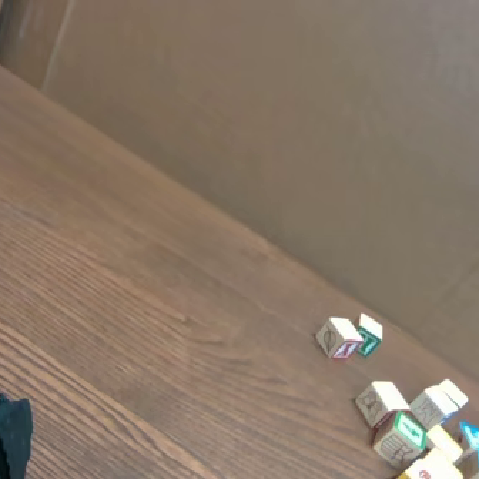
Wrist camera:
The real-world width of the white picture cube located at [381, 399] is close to 3.9 cm.
